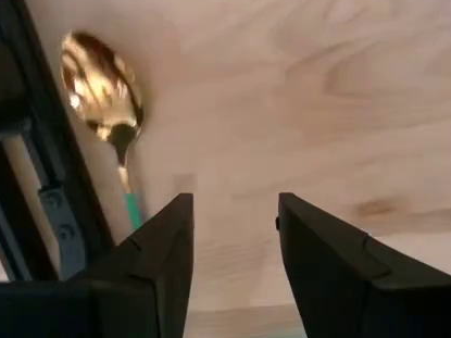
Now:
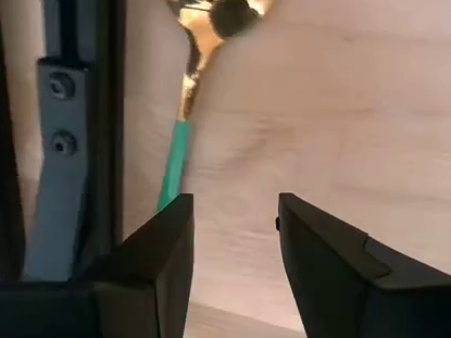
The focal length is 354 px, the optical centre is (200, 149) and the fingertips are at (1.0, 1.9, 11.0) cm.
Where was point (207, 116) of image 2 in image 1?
[143, 187]
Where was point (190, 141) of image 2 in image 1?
[139, 204]
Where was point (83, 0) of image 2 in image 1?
[50, 150]
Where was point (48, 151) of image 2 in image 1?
[59, 240]
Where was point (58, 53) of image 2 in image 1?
[47, 183]
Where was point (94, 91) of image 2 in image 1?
[70, 196]
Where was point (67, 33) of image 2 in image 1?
[49, 170]
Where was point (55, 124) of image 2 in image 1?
[58, 223]
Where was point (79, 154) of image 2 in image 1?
[76, 235]
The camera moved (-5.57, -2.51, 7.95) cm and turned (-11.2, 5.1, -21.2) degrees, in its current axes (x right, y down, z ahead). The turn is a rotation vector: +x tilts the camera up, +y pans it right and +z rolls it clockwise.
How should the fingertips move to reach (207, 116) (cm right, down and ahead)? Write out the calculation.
Same point in image 1: (143, 187)
Lens distortion: small
Corrected for the turn = (143, 187) rotated by (11.2, -5.1, 21.2) degrees = (113, 89)
Parallax in x = 113 - 207 = -94 px
Pixels from centre = 113 - 200 = -87 px
Depth = (focal length * move right - pixels from centre * move ahead) / parallax = (354 * (-5.57) - (-87) * 7.95) / (-94) = (-1971.78 - (-691.65)) / (-94) = -1280.13 / (-94) = 13.6 cm
Right of the camera = (x - centre x) * depth / focal length = (207 - 200) * 13.6 / 354 = 0.3 cm
Down from the camera = (y - centre y) * depth / focal length = (116 - 149) * 13.6 / 354 = -1.3 cm
Offset = (right, down, depth) - fingertips = (0.3, -1.3, 13.6) - (1.0, 1.9, 11.0) = (-0.7, -3.2, 2.6) cm
Between the fingers? no
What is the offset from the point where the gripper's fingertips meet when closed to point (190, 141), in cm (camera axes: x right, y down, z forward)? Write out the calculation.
Same point in image 1: (139, 204)
Lens distortion: small
Corrected for the turn = (139, 204) rotated by (11.2, -5.1, 21.2) degrees = (104, 104)
Parallax in x = 104 - 190 = -86 px
Pixels from centre = 104 - 200 = -96 px
Depth = (focal length * move right - pixels from centre * move ahead) / parallax = (354 * (-5.57) - (-96) * 7.95) / (-86) = (-1971.78 - (-763.2)) / (-86) = -1208.58 / (-86) = 14.1 cm
Right of the camera = (x - centre x) * depth / focal length = (190 - 200) * 14.1 / 354 = -0.4 cm
Down from the camera = (y - centre y) * depth / focal length = (141 - 149) * 14.1 / 354 = -0.3 cm
Offset = (right, down, depth) - fingertips = (-0.4, -0.3, 14.1) - (1.0, 1.9, 11.0) = (-1.4, -2.2, 3.1) cm
Between the fingers? no
